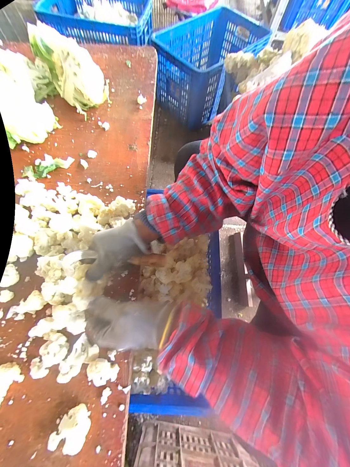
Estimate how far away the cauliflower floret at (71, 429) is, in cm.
29.4
